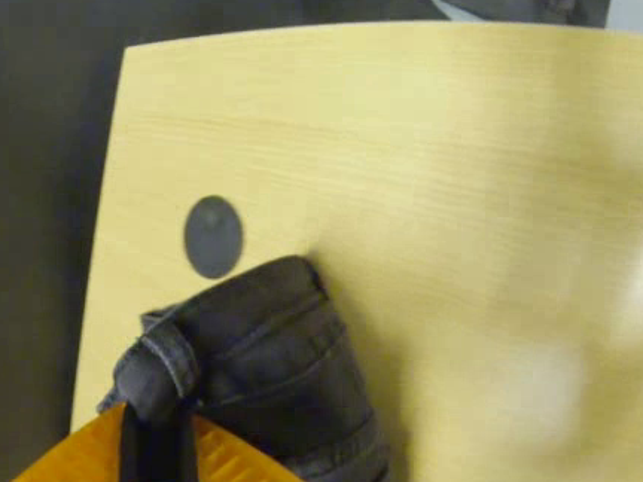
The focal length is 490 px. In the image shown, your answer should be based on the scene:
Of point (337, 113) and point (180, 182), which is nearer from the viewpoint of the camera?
point (337, 113)

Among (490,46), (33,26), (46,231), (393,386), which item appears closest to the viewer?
(490,46)

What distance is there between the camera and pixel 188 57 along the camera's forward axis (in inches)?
12.75

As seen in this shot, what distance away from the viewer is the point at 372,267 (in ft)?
0.803

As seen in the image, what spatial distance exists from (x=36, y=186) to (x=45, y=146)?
3.9 cm

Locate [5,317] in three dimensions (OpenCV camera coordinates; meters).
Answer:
(-0.251, 0.077, 0.321)

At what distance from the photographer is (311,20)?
501 mm

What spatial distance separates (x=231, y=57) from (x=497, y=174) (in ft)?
0.649

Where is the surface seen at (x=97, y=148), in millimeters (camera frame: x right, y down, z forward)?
(-194, -94, 377)

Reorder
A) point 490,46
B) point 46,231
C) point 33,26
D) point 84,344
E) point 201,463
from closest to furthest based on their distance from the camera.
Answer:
1. point 201,463
2. point 490,46
3. point 33,26
4. point 46,231
5. point 84,344

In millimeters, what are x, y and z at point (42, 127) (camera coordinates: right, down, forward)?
(-219, -106, 324)

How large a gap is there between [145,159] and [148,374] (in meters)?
0.264

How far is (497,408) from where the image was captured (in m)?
0.204

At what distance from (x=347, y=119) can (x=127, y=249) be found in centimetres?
22.6

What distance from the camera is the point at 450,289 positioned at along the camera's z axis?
0.726ft

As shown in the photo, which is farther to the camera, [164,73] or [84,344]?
[84,344]

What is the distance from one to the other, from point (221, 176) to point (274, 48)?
0.333 ft

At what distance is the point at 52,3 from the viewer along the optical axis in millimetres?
296

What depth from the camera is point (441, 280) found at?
0.224 metres

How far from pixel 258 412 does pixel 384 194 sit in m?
0.135

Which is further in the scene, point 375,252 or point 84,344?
point 84,344

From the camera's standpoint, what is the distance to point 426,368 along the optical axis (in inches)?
8.93

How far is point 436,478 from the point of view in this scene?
21.7 cm
